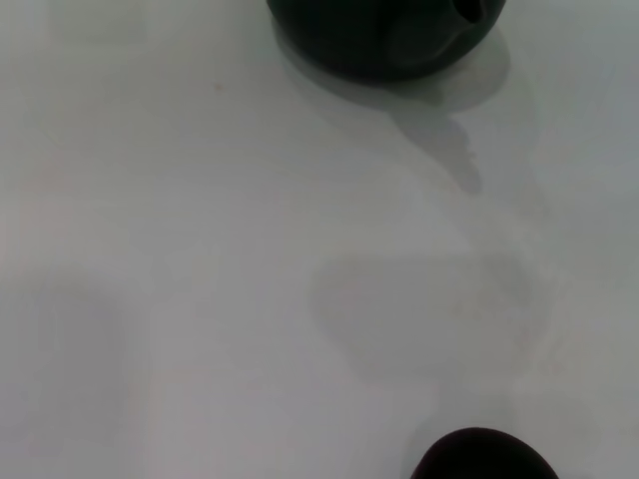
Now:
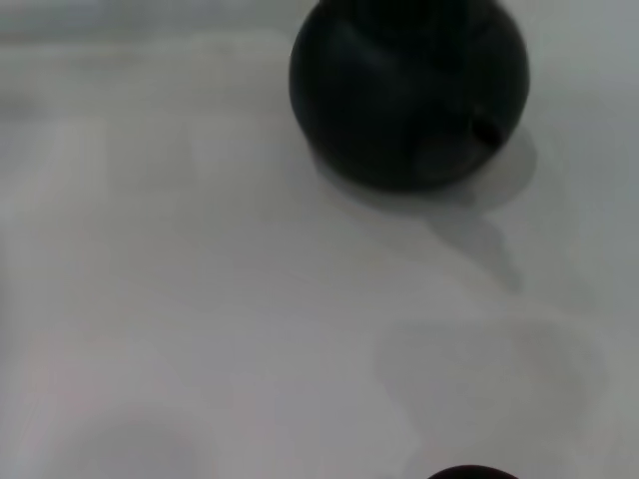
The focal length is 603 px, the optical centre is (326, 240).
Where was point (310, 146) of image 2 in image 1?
[275, 25]
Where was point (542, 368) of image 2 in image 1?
[492, 268]
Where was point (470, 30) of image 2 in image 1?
out of view
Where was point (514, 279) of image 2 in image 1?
[474, 182]
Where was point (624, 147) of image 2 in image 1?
[597, 63]
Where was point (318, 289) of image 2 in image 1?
[273, 173]
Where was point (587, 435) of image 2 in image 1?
[529, 333]
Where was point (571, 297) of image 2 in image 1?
[528, 203]
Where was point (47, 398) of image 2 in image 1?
out of view
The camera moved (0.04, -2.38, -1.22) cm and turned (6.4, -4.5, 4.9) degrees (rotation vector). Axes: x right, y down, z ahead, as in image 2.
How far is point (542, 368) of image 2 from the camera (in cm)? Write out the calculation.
In image 1: (492, 268)
Lens distortion: small
Corrected for the turn = (492, 268) rotated by (-6.4, 4.5, -4.9) degrees = (551, 321)
Shift in y = 321 - 368 = -47 px
Pixels from centre = 321 - 240 = 81 px
Depth = (focal length * move down - pixels from centre * move ahead) / shift = (603 * (-2.38) - 81 * (-1.22)) / (-47) = (-1435.14 - (-98.82)) / (-47) = -1336.32 / (-47) = 28.4 cm
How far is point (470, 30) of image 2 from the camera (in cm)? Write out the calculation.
In image 1: out of view, so can't triangulate
Depth ~ 29.2 cm
